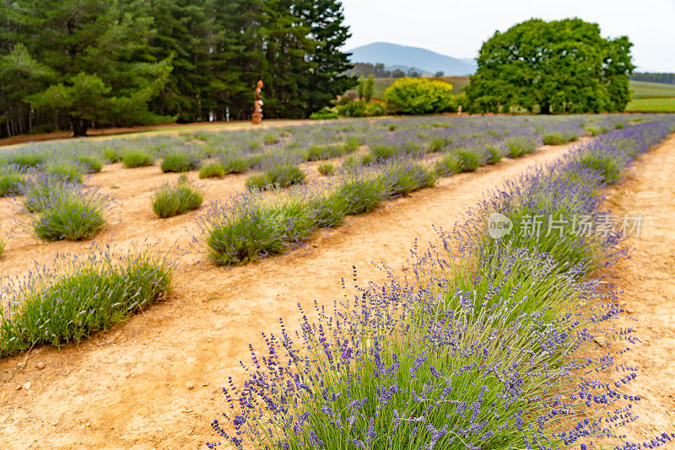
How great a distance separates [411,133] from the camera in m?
11.4

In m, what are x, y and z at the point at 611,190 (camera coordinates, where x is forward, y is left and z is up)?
(6.03, -4.47, 0.56)

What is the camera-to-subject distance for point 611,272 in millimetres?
3354

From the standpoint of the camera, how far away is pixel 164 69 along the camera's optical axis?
18.7 metres

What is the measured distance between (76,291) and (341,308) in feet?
5.84

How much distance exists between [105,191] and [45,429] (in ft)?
18.5

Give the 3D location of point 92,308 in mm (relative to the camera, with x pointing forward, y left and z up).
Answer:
(2492, 1654, -567)

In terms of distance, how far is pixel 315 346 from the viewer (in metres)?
1.73

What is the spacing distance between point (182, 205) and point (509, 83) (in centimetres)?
2962

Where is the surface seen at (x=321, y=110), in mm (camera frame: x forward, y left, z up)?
(29797, 1260, 9226)

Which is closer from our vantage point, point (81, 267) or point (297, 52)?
point (81, 267)

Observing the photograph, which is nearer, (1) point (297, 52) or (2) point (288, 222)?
(2) point (288, 222)

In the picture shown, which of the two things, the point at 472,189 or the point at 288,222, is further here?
the point at 472,189

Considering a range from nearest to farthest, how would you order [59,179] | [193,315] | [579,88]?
[193,315], [59,179], [579,88]

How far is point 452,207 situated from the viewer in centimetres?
512

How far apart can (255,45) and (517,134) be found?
2291 centimetres

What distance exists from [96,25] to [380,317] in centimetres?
2069

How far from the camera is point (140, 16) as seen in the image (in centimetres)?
2108

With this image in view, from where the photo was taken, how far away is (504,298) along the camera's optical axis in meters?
2.18

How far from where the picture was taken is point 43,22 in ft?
51.6

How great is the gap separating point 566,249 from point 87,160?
357 inches

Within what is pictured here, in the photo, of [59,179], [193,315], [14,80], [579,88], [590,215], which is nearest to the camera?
[193,315]

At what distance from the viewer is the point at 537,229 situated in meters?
3.19
